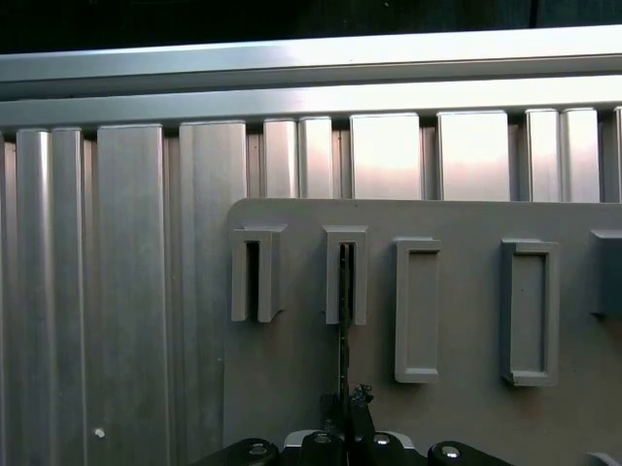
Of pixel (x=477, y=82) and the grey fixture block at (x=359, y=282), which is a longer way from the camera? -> Pixel (x=477, y=82) is further.
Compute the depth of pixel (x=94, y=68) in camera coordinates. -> That's 17.8cm.
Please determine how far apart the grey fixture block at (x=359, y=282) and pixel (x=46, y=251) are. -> 14.7cm
